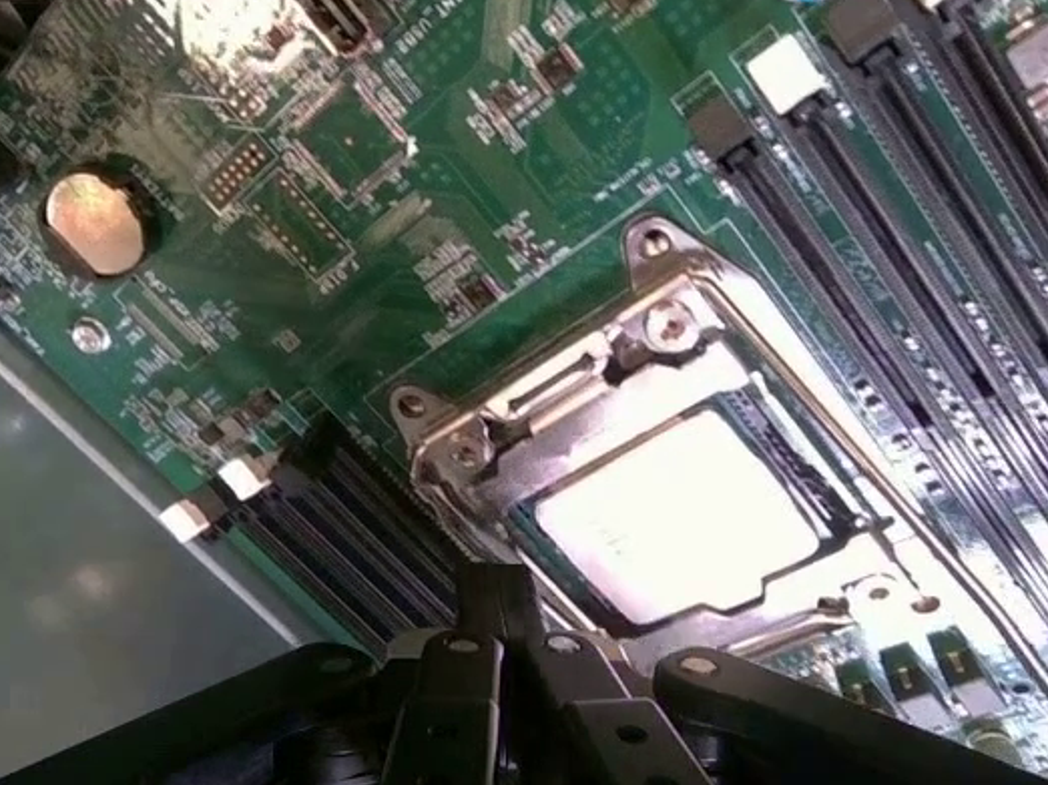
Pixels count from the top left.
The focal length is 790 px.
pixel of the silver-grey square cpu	(679, 504)
